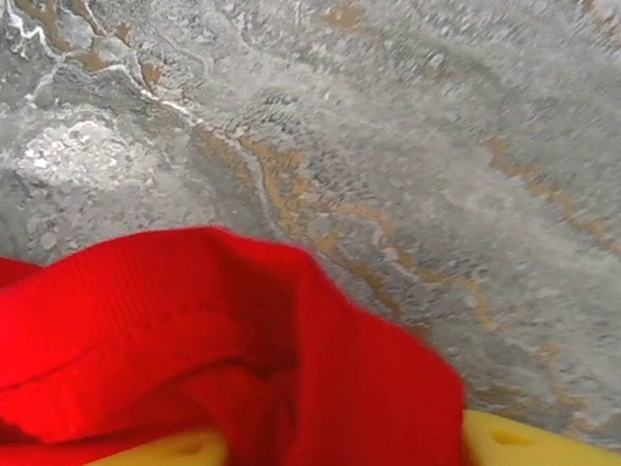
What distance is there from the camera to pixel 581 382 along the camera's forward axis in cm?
11.6

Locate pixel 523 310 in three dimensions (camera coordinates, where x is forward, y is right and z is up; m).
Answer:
(0.119, 0.047, -0.017)

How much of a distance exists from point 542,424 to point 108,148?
0.12m

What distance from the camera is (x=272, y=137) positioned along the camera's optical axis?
12.9 centimetres

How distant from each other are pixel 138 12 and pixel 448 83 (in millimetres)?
77

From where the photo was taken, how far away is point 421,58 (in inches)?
4.97

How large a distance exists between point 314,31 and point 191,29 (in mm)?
30

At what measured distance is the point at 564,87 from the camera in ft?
0.40

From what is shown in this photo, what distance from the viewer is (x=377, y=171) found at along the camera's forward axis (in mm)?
126

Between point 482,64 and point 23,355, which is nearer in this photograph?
point 23,355

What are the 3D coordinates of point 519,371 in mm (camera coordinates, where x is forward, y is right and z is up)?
(118, 45, -30)

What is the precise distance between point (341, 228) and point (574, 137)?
56 millimetres

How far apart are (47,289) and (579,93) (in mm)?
114

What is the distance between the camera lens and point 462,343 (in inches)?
4.72

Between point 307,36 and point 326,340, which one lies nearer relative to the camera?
point 326,340

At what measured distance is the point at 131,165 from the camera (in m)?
0.13

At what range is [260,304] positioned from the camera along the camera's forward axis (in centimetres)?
9.0

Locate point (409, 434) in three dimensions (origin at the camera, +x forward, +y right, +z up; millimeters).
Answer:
(78, 14, -29)

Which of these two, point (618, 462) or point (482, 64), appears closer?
point (618, 462)

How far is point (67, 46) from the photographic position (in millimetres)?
138

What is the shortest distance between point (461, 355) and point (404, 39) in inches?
2.88
